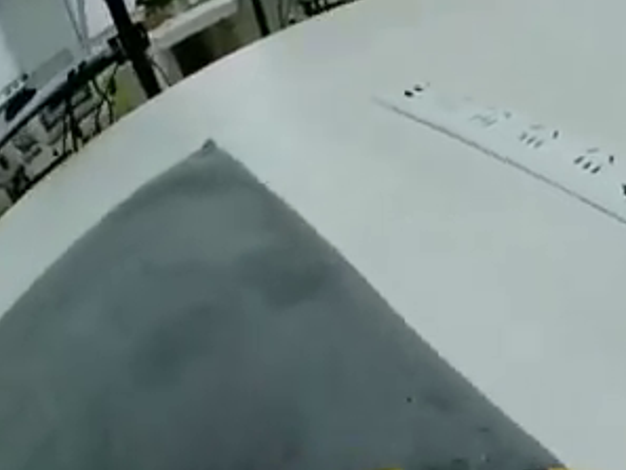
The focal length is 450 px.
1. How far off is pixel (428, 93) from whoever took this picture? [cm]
35 centimeters.
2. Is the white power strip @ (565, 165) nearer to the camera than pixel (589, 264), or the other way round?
Pixel (589, 264).
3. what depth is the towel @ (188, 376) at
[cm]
20 centimeters.
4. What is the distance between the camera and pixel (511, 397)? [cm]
14 centimeters.
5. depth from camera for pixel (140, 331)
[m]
0.23 meters.
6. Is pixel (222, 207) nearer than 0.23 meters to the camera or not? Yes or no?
No.
